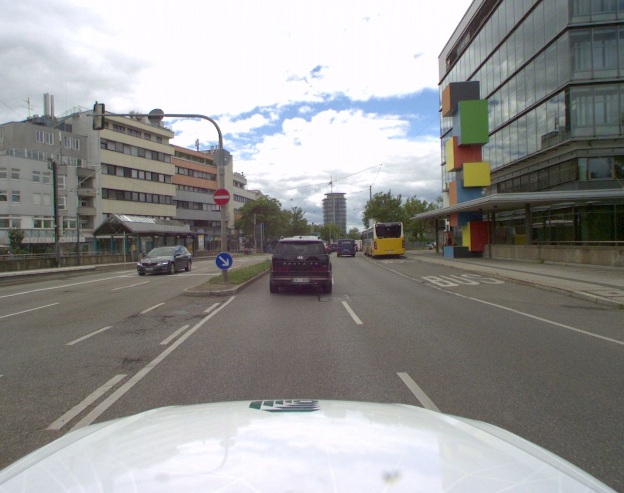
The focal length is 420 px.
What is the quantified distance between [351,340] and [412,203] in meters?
66.7

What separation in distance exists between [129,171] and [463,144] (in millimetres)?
55300

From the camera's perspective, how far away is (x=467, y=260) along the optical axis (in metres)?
26.3

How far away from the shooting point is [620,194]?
22144mm

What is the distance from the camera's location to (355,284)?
51.3 feet

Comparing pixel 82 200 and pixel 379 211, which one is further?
pixel 82 200

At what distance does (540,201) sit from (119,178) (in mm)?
60336

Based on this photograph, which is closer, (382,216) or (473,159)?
(473,159)

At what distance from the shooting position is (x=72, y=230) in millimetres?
58087

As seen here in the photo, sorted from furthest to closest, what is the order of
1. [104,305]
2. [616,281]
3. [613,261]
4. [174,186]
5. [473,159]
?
[174,186], [473,159], [613,261], [616,281], [104,305]

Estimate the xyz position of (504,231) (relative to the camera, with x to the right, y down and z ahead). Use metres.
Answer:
(12.85, -1.00, 29.76)

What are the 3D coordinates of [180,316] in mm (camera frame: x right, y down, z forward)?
(-2813, 1450, 8686)

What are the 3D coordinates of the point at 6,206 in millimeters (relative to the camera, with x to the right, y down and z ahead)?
(-38443, -4982, 49706)

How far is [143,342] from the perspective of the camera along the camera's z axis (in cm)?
642

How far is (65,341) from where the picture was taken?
260 inches

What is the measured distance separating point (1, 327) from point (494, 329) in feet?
30.1

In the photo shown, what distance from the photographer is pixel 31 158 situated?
52.7 meters

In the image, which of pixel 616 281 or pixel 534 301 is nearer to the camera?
pixel 534 301

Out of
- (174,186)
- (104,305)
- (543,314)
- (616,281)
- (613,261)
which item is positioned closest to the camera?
(543,314)

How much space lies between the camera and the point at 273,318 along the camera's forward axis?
8.59 metres

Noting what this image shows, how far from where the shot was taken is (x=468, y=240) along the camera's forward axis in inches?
1201

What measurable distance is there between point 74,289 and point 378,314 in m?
11.5

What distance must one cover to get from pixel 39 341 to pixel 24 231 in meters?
55.9
